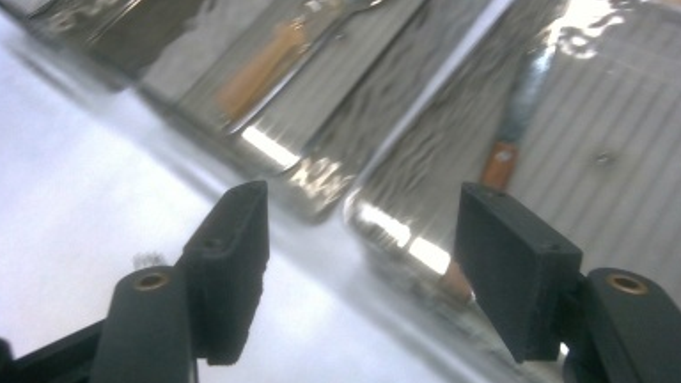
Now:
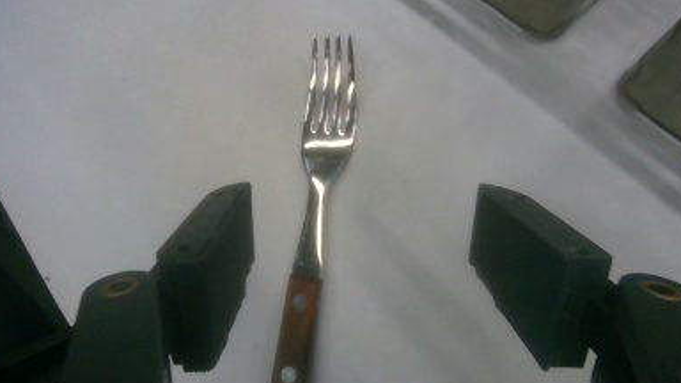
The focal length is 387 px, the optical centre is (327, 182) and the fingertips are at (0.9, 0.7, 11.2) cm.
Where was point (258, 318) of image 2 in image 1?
out of view
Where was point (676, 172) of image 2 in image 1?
[413, 321]
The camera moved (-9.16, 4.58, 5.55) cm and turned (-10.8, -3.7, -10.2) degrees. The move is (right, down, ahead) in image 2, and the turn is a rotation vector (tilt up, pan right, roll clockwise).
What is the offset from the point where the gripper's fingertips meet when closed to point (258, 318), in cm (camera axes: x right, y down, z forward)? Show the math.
In image 1: out of view, so can't triangulate
Estimated depth ~ 16.2 cm
Right of the camera = (x - centre x) * depth / focal length = (258 - 327) * 16.2 / 387 = -2.9 cm
Down from the camera = (y - centre y) * depth / focal length = (318 - 182) * 16.2 / 387 = 5.7 cm
Offset = (right, down, depth) - fingertips = (-2.9, 5.7, 16.2) - (0.9, 0.7, 11.2) = (-3.8, 5.0, 5.0) cm
Between the fingers? no
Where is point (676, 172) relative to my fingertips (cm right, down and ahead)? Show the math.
In image 1: (413, 321)
Lens distortion: small
Without the rotation = (413, 321) rotated by (10.8, 3.7, 10.2) degrees = (416, 259)
Shift in x = 416 - 676 = -260 px
Pixels from centre = 416 - 327 = 89 px
Depth = (focal length * move right - pixels from centre * move ahead) / shift = (387 * (-9.16) - 89 * 5.55) / (-260) = (-3544.92 - 493.95) / (-260) = -4038.87 / (-260) = 15.5 cm
Right of the camera = (x - centre x) * depth / focal length = (676 - 327) * 15.5 / 387 = 14.0 cm
Down from the camera = (y - centre y) * depth / focal length = (172 - 182) * 15.5 / 387 = -0.4 cm
Offset = (right, down, depth) - fingertips = (14.0, -0.4, 15.5) - (0.9, 0.7, 11.2) = (13.1, -1.1, 4.3) cm
Between the fingers? no
